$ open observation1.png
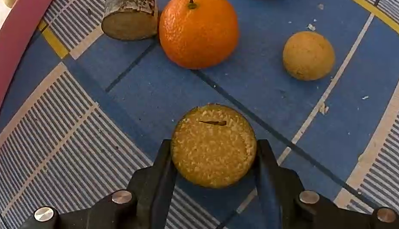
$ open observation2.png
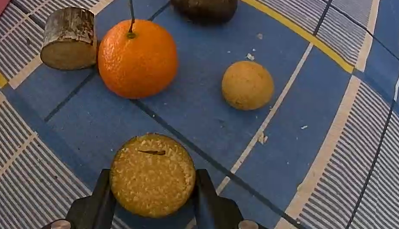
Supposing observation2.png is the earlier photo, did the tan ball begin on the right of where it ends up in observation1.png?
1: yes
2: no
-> 2
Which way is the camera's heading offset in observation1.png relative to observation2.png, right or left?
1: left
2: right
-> 1
